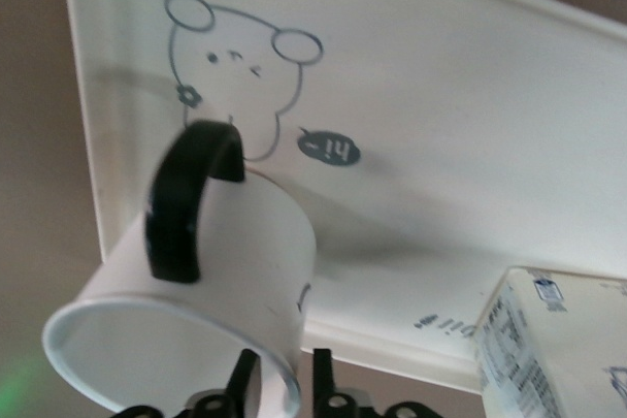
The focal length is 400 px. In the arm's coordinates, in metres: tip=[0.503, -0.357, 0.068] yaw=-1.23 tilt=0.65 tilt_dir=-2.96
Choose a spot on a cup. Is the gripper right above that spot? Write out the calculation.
Cup: pixel (156, 330)
Going straight down, the gripper lands at: (286, 372)
Offset right in the picture ~ -0.067 m
Offset up in the picture ~ -0.009 m (measured parallel to the ground, though from here the point appears above the landing spot)
Picture right, in the arm's axes = (cos(yaw), sin(yaw)) = (cos(-1.23), sin(-1.23)) = (0.334, -0.942)
Picture up, in the arm's axes = (-sin(yaw), cos(yaw)) = (0.942, 0.334)
Move = offset right * picture right + offset up * picture up = -0.067 * (0.334, -0.942) + (-0.009) * (0.942, 0.334) = (-0.031, 0.060) m
Target = tip + move = (0.503, -0.357) + (-0.031, 0.060) = (0.472, -0.297) m
Length of the move = sqrt((-0.031)**2 + 0.060**2) = 0.068 m
Lined up (within 0.02 m)? 0.068 >= 0.02, so no
